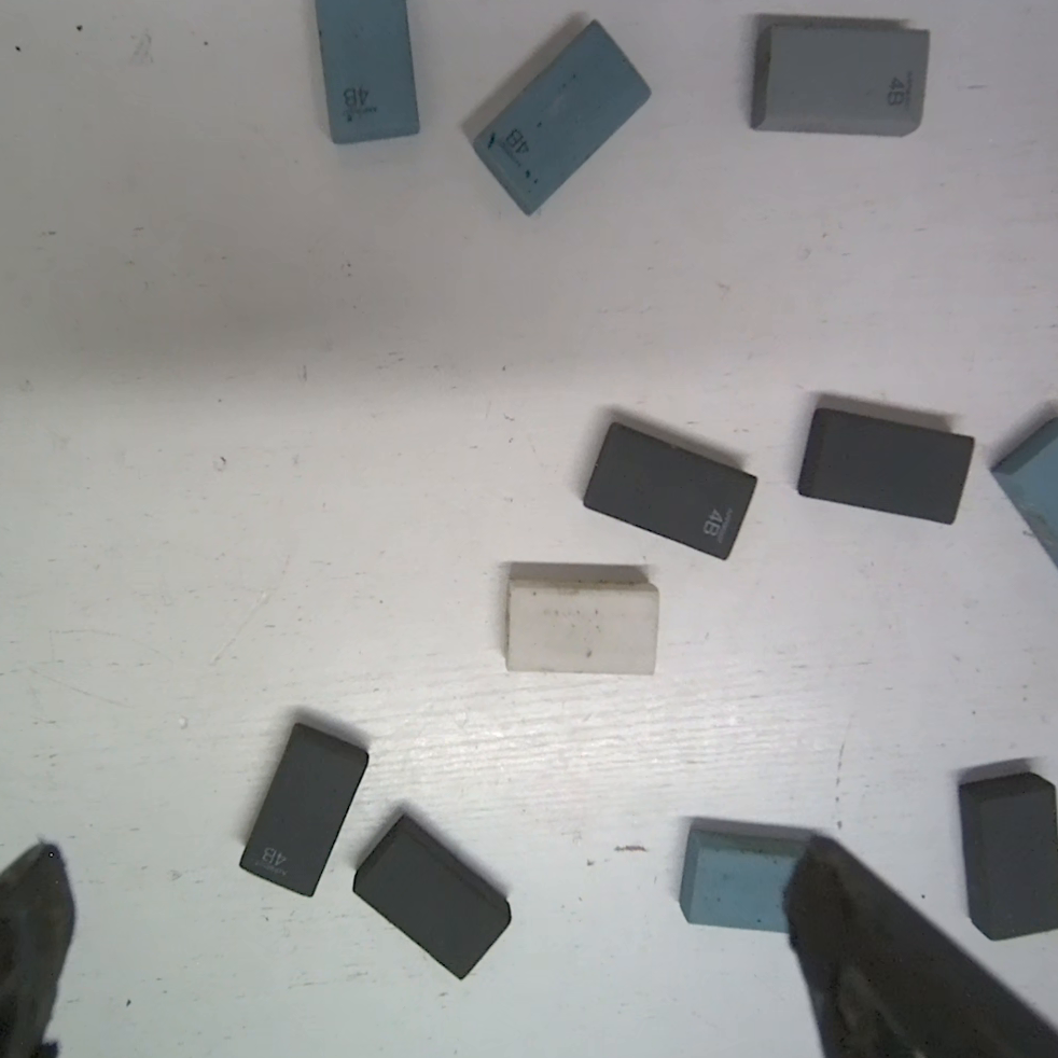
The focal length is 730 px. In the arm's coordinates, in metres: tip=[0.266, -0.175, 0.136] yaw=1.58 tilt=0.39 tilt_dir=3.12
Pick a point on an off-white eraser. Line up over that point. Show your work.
Off-white eraser: pixel (578, 624)
Spot straight below the gripper: (429, 611)
Error right in the image ~ 0.044 m
Error up in the image ~ -0.002 m
Image right, in the arm's axes = (cos(yaw), sin(yaw)) = (cos(1.58), sin(1.58)) = (-0.009, 1.000)
Image up, in the arm's axes = (-sin(yaw), cos(yaw)) = (-1.000, -0.009)
Move = error right * image right + error up * image up = 0.044 * (-0.009, 1.000) + (-0.002) * (-1.000, -0.009) = (0.002, 0.044) m
Target = tip + move = (0.266, -0.175) + (0.002, 0.044) = (0.268, -0.131) m
Distance to move = sqrt(0.002**2 + 0.044**2) = 0.044 m
Lined up already (within 0.02 m)? 0.044 >= 0.02, so no
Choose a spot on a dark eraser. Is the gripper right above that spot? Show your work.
Dark eraser: pixel (656, 485)
Spot straight below the gripper: (429, 611)
Error right in the image ~ 0.066 m
Error up in the image ~ 0.036 m
Image right, in the arm's axes = (cos(yaw), sin(yaw)) = (cos(1.58), sin(1.58)) = (-0.009, 1.000)
Image up, in the arm's axes = (-sin(yaw), cos(yaw)) = (-1.000, -0.009)
Move = error right * image right + error up * image up = 0.066 * (-0.009, 1.000) + 0.036 * (-1.000, -0.009) = (-0.037, 0.066) m
Target = tip + move = (0.266, -0.175) + (-0.037, 0.066) = (0.229, -0.109) m
Distance to move = sqrt((-0.037)**2 + 0.066**2) = 0.076 m
Lined up (within 0.02 m)? 0.076 >= 0.02, so no
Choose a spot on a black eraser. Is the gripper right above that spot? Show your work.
Black eraser: pixel (413, 879)
Spot straight below the gripper: (429, 611)
Error right in the image ~ -0.006 m
Error up in the image ~ -0.077 m
Image right, in the arm's axes = (cos(yaw), sin(yaw)) = (cos(1.58), sin(1.58)) = (-0.009, 1.000)
Image up, in the arm's axes = (-sin(yaw), cos(yaw)) = (-1.000, -0.009)
Move = error right * image right + error up * image up = -0.006 * (-0.009, 1.000) + (-0.077) * (-1.000, -0.009) = (0.077, -0.005) m
Target = tip + move = (0.266, -0.175) + (0.077, -0.005) = (0.343, -0.180) m
Distance to move = sqrt(0.077**2 + (-0.005)**2) = 0.077 m
Lined up (within 0.02 m)? 0.077 >= 0.02, so no
